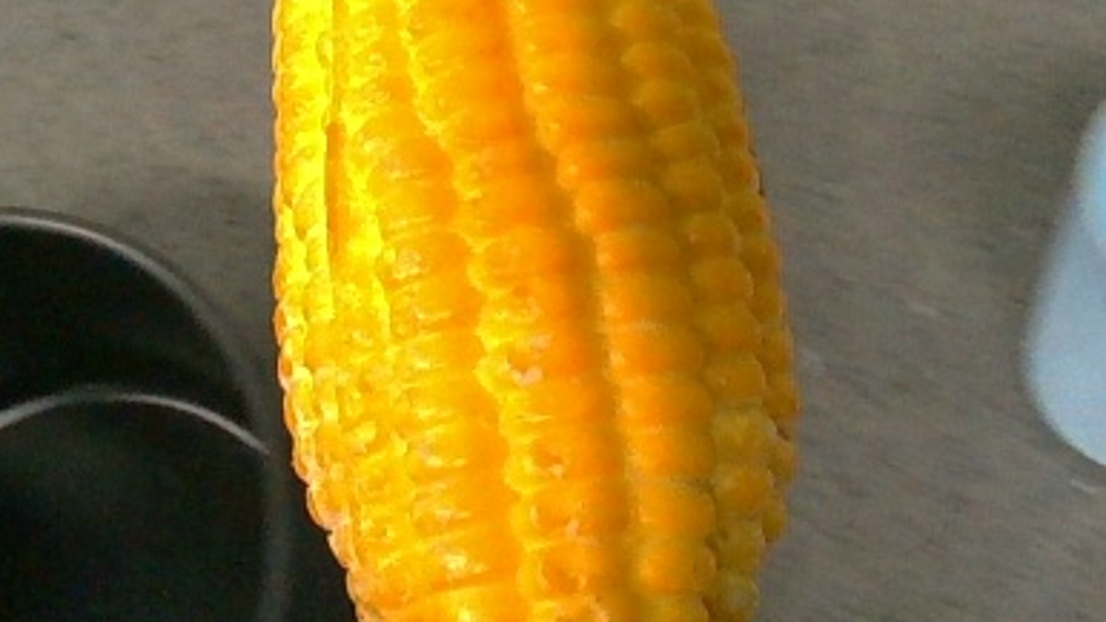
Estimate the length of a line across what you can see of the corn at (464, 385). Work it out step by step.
Real size: about 4.1 cm
Endpoints: (287, 403), (789, 353)
Apparent size = sqrt((789 - 287)^2 + (403 - 353)^2) = 504 px
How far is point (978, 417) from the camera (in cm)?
28.7
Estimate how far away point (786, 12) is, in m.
0.35
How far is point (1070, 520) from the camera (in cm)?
27.2
